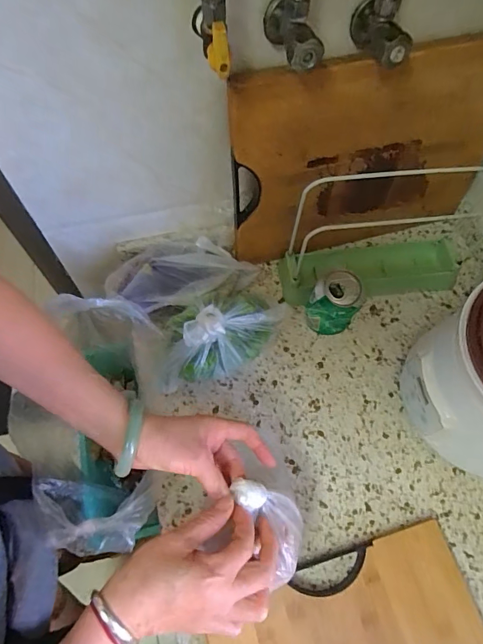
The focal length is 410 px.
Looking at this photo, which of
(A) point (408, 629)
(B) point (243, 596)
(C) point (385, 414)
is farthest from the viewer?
(C) point (385, 414)

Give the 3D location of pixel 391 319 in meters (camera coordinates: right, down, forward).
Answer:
(0.237, -0.004, 0.643)

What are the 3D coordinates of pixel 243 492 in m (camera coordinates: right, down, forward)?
(0.002, 0.159, 0.380)

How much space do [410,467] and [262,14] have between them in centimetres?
55.8

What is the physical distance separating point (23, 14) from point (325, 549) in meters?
0.64

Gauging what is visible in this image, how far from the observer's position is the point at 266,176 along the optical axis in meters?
0.55

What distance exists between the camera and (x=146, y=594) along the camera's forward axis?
0.30 meters

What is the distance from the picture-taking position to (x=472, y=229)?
697 mm

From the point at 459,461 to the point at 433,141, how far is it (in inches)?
16.68

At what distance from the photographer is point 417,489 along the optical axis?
52.8cm

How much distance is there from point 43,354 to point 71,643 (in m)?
0.21

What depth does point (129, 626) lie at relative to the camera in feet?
0.99

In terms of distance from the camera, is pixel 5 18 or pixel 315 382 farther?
pixel 315 382

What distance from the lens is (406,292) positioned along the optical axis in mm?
658

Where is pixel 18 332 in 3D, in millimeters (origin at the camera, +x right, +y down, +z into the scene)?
(-188, 9, 344)

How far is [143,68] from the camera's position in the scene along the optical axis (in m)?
0.43

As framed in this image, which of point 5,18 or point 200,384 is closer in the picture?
point 5,18

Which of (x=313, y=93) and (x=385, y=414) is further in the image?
(x=385, y=414)

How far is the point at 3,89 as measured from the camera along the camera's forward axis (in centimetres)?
41.1

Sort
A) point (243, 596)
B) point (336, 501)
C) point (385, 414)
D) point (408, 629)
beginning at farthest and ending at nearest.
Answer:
point (385, 414) → point (336, 501) → point (408, 629) → point (243, 596)

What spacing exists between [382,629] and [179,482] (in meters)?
0.28

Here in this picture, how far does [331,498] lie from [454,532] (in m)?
0.15

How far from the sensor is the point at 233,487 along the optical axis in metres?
0.38
